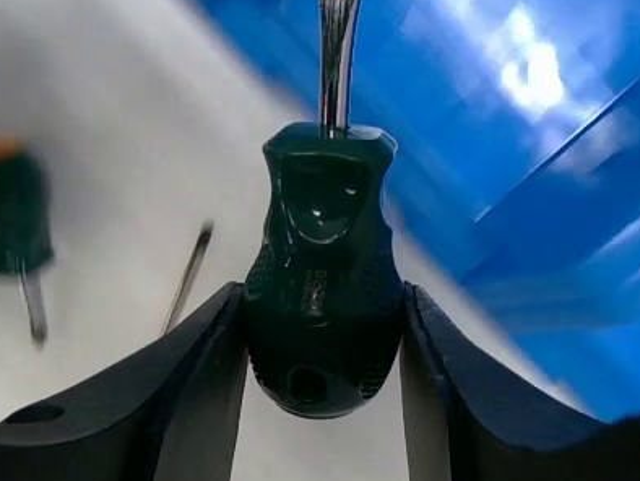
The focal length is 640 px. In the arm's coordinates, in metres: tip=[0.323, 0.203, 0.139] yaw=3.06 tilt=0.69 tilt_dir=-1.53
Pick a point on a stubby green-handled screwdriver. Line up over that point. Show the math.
Stubby green-handled screwdriver: at (4, 192)
Going straight down, the gripper lands at: (326, 298)
Offset right in the image ≈ -0.150 m
Offset up in the image ≈ 0.006 m
Image right, in the arm's axes = (cos(yaw), sin(yaw)) = (cos(3.06), sin(3.06)) = (-0.997, 0.082)
Image up, in the arm's axes = (-sin(yaw), cos(yaw)) = (-0.082, -0.997)
Move = offset right × image right + offset up × image up = -0.150 × (-0.997, 0.082) + 0.006 × (-0.082, -0.997) = (0.149, -0.018) m
Goal = tip + move = (0.323, 0.203) + (0.149, -0.018) = (0.472, 0.185) m
Length of the move = √(0.149² + (-0.018)²) = 0.150 m
Already lined up (within 0.02 m)? 0.150 ≥ 0.02, so no
